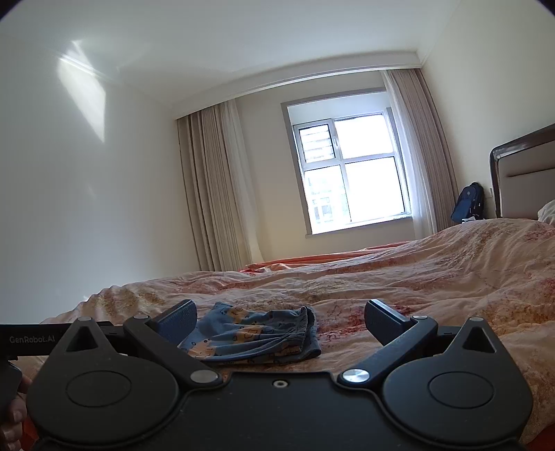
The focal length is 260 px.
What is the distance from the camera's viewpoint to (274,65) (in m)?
2.570

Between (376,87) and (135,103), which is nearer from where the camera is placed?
(135,103)

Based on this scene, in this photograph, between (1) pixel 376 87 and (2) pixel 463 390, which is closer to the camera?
(2) pixel 463 390

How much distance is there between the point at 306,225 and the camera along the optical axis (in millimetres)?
2993

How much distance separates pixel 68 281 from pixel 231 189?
2.071 meters

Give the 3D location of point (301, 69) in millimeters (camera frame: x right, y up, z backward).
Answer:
(252, 2007, -2598)

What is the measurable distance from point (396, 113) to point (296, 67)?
4.355 ft

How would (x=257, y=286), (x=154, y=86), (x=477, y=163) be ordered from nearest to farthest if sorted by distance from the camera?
(x=257, y=286), (x=477, y=163), (x=154, y=86)

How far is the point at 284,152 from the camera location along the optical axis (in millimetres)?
2990

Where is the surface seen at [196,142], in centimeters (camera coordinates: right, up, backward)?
(-105.9, 121.4, -299.8)

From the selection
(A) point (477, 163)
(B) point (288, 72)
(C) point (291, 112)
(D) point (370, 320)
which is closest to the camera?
(D) point (370, 320)

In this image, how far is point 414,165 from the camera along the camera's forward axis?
2.613 meters

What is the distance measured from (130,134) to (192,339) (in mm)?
2448

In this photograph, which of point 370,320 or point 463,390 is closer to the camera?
point 463,390

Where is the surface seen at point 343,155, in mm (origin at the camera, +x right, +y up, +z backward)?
(912, 1199, -3541)

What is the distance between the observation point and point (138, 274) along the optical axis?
2006mm

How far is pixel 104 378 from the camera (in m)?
0.046

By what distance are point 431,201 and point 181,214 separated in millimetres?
2891

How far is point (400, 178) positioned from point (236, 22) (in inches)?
114.60

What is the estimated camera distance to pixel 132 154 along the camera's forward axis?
2.099 m

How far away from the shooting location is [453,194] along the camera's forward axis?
8.215 ft

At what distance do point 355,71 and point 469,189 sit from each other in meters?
1.878

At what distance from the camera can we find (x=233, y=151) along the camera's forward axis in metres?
2.934
